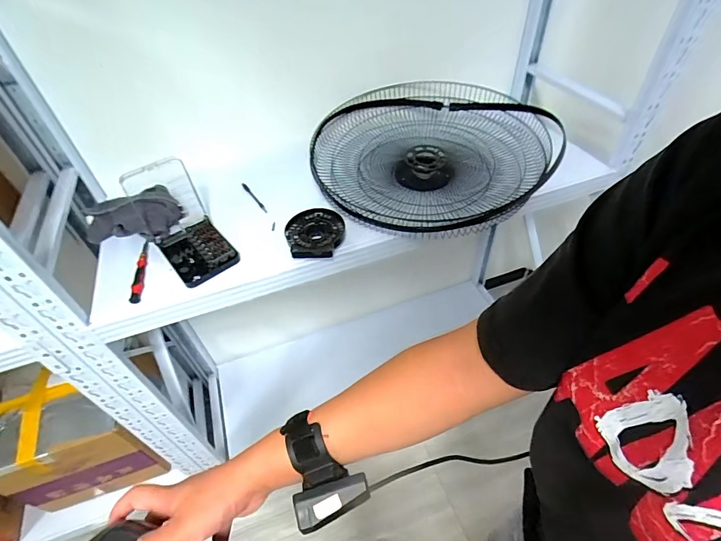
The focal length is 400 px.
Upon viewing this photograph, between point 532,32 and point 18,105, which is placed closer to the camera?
point 18,105

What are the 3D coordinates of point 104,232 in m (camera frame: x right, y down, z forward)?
(-0.536, -0.080, 0.831)

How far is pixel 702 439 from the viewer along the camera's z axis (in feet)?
0.663

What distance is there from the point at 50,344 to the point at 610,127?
1.431 m

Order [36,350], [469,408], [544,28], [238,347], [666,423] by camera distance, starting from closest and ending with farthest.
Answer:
[666,423], [469,408], [36,350], [544,28], [238,347]

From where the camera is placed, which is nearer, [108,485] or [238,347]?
[108,485]

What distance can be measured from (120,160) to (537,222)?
1.136 meters

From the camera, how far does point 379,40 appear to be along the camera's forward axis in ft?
2.608

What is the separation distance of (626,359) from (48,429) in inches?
51.35

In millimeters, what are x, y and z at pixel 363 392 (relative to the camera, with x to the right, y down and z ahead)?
(3, 121, 395)

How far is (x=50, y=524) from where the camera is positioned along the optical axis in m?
1.179

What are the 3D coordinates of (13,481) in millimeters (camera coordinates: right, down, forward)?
(-875, 533, 1002)

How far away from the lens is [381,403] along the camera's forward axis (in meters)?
0.385

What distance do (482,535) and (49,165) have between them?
4.929 ft

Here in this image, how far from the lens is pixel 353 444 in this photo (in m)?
0.379

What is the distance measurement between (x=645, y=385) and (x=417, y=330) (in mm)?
1556

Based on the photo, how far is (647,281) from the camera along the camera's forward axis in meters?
0.230

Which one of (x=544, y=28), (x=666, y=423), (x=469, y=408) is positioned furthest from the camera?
(x=544, y=28)

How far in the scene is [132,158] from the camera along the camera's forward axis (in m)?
1.093

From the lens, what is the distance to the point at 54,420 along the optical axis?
3.444 ft

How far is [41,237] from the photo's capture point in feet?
3.040

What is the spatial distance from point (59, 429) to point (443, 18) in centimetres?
141.0

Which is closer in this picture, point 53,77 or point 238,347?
point 53,77
